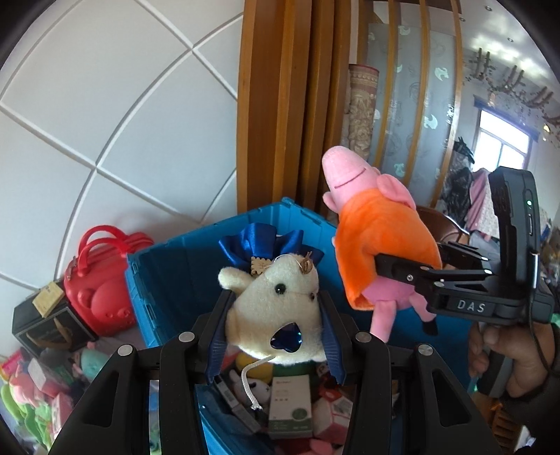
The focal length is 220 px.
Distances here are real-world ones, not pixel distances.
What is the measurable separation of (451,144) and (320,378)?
125.5 centimetres

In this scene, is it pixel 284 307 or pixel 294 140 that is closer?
pixel 284 307

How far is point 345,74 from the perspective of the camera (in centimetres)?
67.6

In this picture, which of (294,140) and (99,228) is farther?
(294,140)

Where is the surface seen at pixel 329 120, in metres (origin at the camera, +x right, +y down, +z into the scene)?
(0.212, -0.467, 0.755)

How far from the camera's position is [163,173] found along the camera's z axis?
55.1 cm

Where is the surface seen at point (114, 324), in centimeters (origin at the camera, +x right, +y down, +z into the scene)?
(-43.8, 23.7, 42.5)

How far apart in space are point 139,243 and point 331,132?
2.566 feet

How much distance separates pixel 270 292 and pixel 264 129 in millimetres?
622

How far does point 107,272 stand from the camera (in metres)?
0.389

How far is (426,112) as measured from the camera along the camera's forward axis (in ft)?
2.751

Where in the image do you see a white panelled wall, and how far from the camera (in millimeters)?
(116,116), 367 millimeters

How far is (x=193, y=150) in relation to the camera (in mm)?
587

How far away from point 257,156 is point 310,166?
233mm

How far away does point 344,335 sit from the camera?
0.253 ft

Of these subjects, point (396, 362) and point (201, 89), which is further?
point (201, 89)

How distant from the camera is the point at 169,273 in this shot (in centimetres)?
40.7

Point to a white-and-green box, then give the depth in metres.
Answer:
[291,402], 0.307 metres

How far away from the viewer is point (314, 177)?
83.6cm
